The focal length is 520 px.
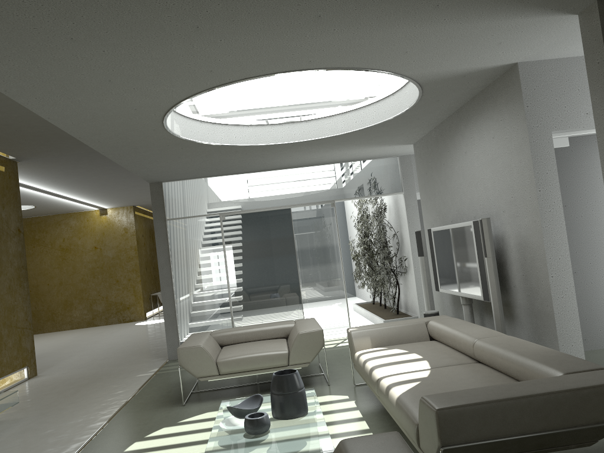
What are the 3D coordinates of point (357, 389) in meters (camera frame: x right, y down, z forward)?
(0.53, 1.56, 5.03)

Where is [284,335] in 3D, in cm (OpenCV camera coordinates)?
(-20, 125, 599)

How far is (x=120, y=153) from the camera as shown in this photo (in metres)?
5.79

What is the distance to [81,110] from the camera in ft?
13.7

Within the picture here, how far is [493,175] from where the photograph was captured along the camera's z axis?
196 inches

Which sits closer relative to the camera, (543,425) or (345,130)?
(543,425)

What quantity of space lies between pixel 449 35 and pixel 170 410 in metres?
4.12

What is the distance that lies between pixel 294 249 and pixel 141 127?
12.1ft

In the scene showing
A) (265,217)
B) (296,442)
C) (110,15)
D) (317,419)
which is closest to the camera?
(110,15)

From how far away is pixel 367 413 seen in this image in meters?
4.25

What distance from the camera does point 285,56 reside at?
3561 millimetres

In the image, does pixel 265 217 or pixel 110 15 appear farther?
pixel 265 217

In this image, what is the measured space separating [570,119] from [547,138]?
0.85 feet

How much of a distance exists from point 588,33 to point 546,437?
2.52 meters

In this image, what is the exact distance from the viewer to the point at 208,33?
121 inches

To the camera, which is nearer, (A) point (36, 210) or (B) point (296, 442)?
(B) point (296, 442)

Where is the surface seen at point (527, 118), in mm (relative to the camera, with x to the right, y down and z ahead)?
(1841, -885, 4279)

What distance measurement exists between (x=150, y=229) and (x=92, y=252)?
2.35 m

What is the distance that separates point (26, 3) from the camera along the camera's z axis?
2502 millimetres

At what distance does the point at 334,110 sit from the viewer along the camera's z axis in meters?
6.12

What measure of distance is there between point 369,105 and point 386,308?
16.6 ft

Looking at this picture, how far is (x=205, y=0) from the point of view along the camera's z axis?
2.67 m

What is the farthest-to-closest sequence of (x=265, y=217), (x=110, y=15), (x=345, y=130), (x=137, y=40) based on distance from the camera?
(x=265, y=217) → (x=345, y=130) → (x=137, y=40) → (x=110, y=15)
